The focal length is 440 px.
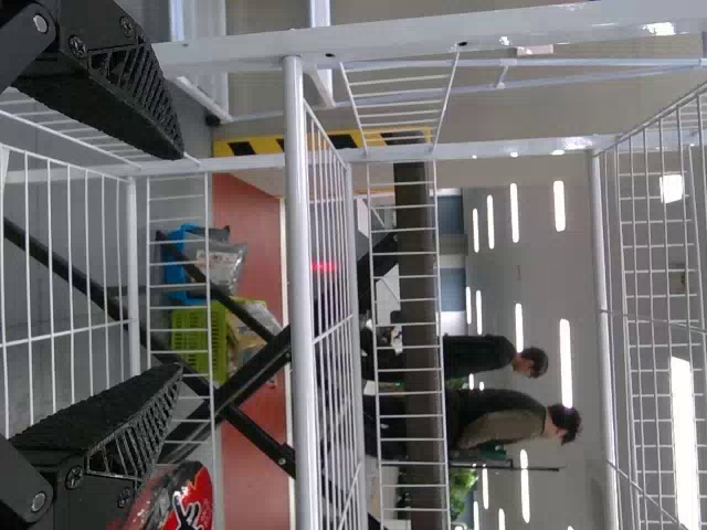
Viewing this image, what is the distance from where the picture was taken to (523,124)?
1442mm

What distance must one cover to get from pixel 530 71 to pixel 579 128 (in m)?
0.25

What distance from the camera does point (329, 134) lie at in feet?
5.13

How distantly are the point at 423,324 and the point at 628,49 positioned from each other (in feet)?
4.77

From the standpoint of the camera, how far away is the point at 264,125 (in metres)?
1.60

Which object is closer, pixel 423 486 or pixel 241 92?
pixel 423 486

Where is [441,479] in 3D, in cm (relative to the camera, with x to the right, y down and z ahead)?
(9.9, 24.4, 48.0)

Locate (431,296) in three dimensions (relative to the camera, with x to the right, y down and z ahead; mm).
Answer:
(87, 40, 484)

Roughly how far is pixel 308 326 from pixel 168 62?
181 millimetres

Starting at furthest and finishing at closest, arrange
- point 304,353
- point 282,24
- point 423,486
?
point 282,24, point 423,486, point 304,353

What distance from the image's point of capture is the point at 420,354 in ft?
1.58

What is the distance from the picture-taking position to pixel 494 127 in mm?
1455

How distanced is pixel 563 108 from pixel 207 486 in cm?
148.7

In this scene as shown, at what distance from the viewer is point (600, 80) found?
1.41 metres

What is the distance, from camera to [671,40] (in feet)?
4.54

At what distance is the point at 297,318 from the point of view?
9.96 inches

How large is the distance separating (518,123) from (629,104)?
35.0cm

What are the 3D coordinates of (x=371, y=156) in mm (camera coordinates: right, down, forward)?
(22, -120, 496)

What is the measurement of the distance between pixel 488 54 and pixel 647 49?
501mm

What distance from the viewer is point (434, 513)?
0.48m

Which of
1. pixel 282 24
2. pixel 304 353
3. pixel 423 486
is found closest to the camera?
pixel 304 353
